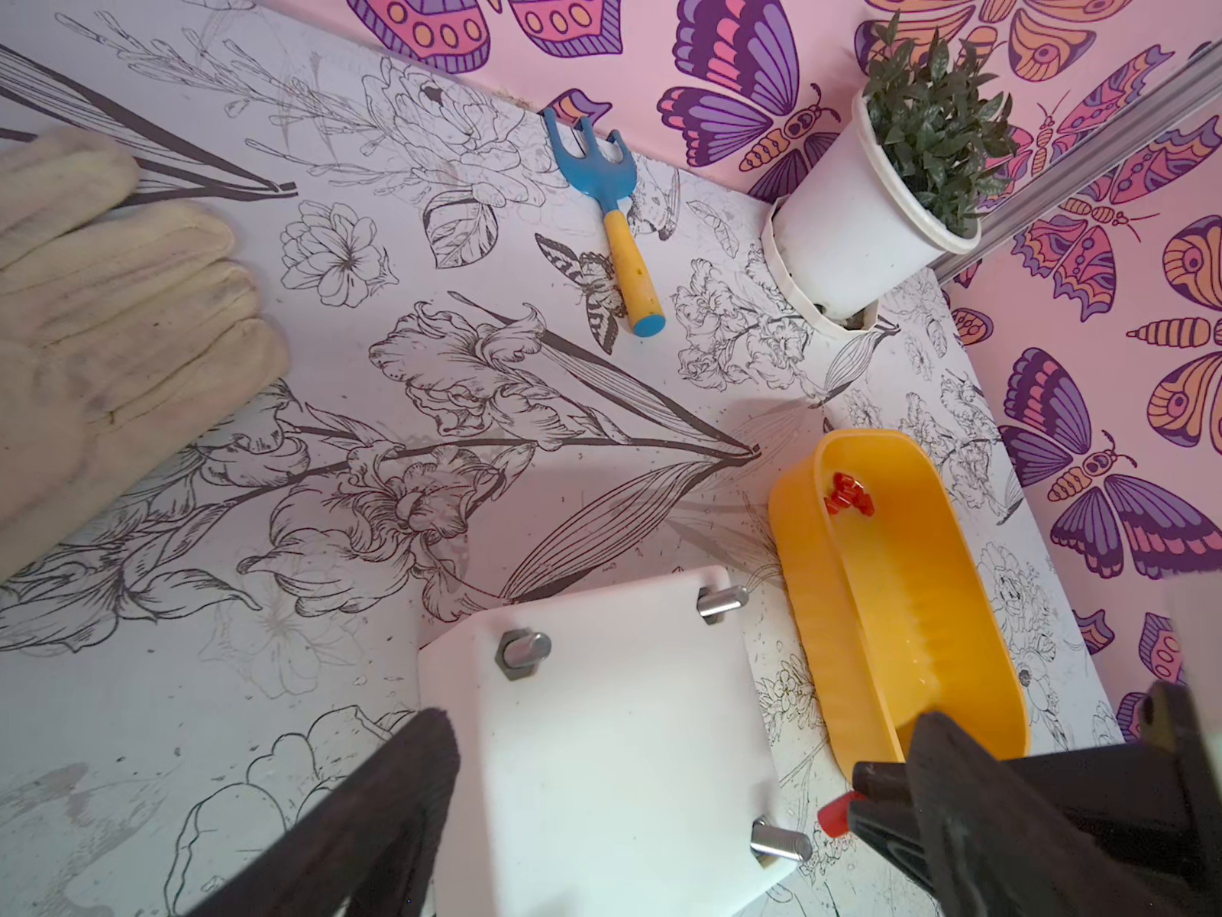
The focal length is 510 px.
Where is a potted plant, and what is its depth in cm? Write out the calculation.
Position in the image: (881, 208)
Edge pixels: (832, 144), (979, 226)
Span in the image = √((979 - 832)² + (226 - 144)²) = 168 px
True span ≈ 15.7 cm
Depth = focal length × true span / span in the image = 510 × 15.7 / 168 = 47.7 cm
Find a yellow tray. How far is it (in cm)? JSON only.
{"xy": [891, 609], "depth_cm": 44.4}
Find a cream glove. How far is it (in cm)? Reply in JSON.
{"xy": [127, 345], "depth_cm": 21.5}
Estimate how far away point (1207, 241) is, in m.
0.579
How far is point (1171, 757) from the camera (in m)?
0.130
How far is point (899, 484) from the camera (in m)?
0.460
